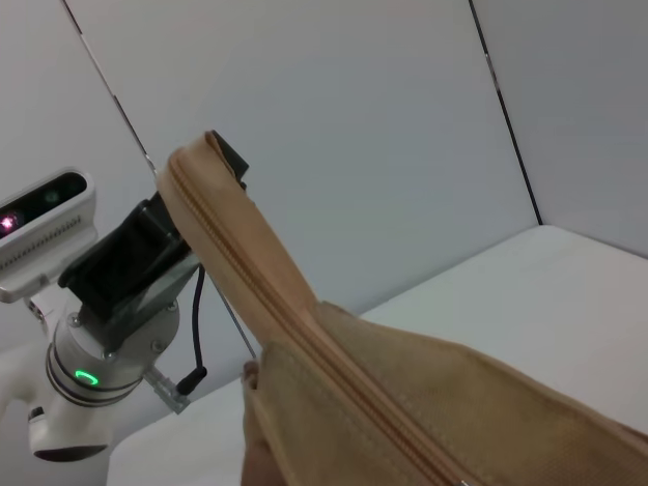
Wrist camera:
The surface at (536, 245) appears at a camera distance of 74.0 cm.
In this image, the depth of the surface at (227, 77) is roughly 67.0 cm.
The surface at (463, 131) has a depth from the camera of 73.7 cm.
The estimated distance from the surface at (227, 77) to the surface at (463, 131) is 27.9 cm.
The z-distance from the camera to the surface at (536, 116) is 68.8 cm.
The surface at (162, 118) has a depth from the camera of 66.9 cm.
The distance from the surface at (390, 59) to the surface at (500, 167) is 18.8 cm.
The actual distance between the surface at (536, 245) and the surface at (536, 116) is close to 15.1 cm.
